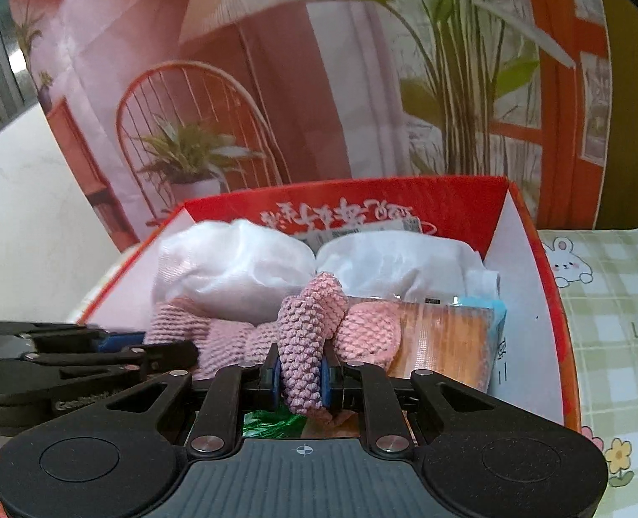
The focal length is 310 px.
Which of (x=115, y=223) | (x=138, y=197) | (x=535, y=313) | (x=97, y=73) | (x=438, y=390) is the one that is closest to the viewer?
(x=438, y=390)

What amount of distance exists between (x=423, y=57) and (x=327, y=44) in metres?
0.125

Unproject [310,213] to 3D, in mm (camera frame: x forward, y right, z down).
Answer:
(272, -7, -40)

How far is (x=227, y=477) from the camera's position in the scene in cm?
4.4

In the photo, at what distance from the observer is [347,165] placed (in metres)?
0.468

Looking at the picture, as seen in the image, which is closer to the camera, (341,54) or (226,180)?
(341,54)

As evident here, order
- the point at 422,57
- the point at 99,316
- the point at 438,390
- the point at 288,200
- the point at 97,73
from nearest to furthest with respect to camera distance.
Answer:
the point at 438,390 < the point at 99,316 < the point at 288,200 < the point at 422,57 < the point at 97,73

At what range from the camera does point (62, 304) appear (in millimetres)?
905

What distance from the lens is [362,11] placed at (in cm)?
29.6

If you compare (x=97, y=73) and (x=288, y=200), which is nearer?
(x=288, y=200)

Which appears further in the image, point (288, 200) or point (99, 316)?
point (288, 200)

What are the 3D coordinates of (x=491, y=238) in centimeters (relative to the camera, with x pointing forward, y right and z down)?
(21.9, 13.4, -1.7)

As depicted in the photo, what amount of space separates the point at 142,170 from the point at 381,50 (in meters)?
0.590

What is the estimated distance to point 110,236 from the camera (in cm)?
92.8

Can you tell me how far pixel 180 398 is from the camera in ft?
0.235

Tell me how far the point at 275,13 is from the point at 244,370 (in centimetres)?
44.5

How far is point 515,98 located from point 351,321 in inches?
14.18

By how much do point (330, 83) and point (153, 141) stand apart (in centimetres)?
41.2

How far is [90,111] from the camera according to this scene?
0.560m

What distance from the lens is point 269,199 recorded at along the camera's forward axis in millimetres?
277

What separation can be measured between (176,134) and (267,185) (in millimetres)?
217

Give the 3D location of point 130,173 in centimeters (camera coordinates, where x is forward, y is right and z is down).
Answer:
(66.3, -46.4, -22.1)

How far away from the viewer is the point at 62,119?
606mm
